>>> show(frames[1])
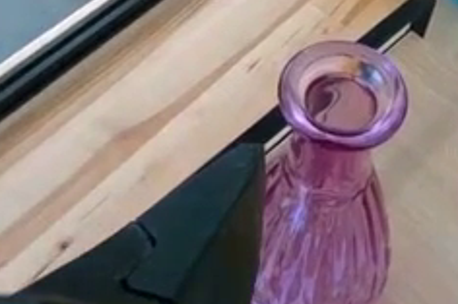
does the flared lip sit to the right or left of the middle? right
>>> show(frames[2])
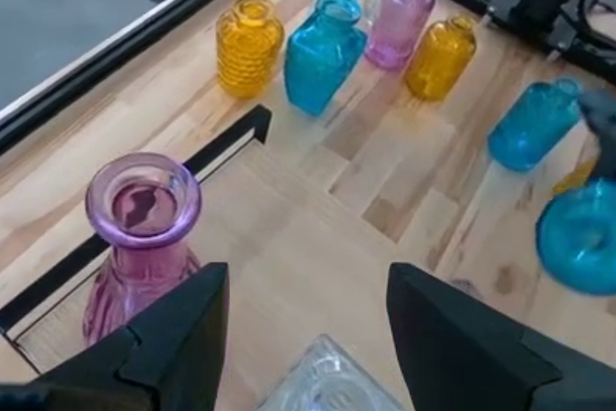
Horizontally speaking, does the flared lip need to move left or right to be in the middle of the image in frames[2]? right
